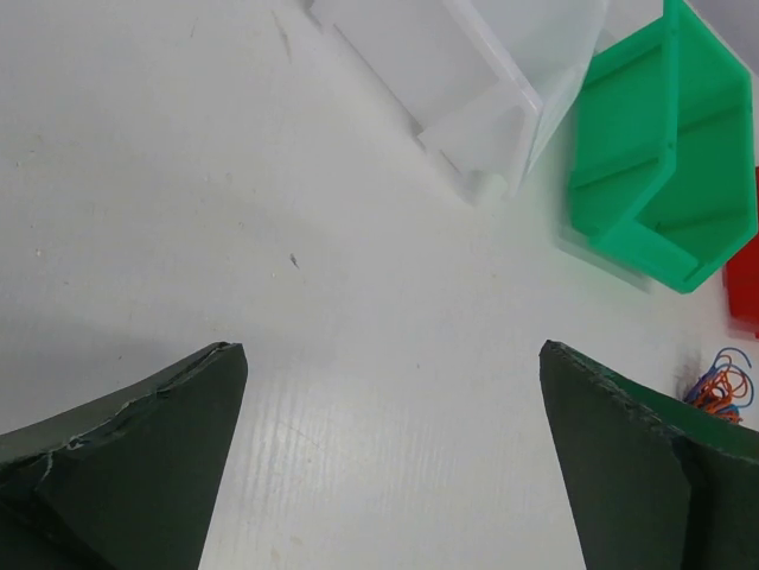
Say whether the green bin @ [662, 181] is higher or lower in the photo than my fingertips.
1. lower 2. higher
2
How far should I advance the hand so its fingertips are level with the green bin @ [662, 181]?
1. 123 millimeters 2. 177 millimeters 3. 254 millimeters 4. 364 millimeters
2
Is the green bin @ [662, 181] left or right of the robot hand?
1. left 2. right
2
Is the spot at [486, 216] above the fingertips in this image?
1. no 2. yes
2
